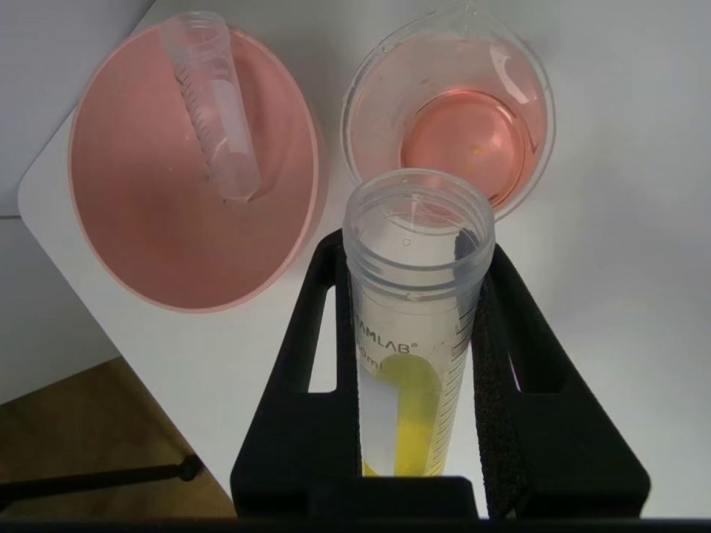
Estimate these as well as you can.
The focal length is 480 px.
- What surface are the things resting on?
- They are on a smooth white tabletop.
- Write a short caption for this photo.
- A gripper holds a plastic tube of yellow liquid near a bowl and a glass beaker.
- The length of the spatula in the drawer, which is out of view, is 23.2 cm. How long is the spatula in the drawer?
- The spatula in the drawer is 23.2 cm long.
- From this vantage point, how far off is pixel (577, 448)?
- I'd estimate 68mm.
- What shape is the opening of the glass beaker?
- Round, with a pouring spout
